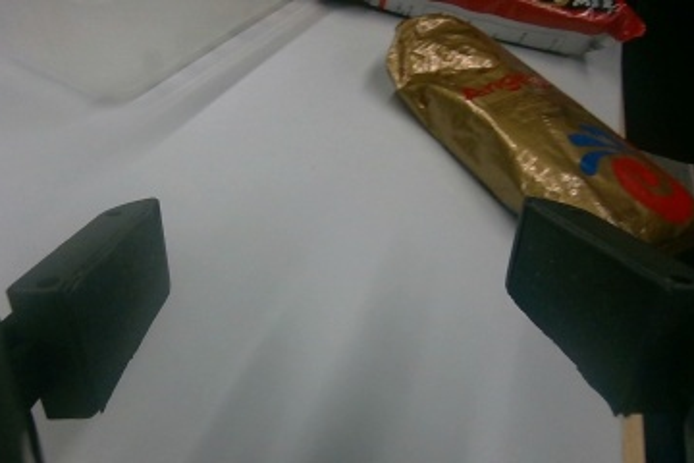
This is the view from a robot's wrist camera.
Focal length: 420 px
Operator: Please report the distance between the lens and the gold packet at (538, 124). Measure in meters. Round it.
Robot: 0.19
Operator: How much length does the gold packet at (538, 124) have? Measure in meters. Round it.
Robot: 0.17
